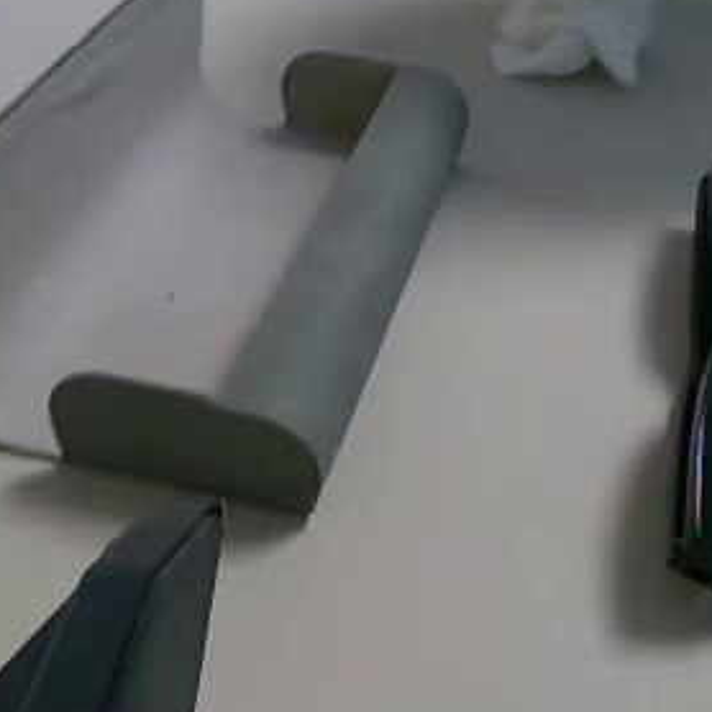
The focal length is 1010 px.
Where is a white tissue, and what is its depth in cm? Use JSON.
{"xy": [582, 11], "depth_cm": 40.5}
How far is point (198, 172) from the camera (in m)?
0.34
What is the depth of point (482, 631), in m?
0.23
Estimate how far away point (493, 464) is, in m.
0.26
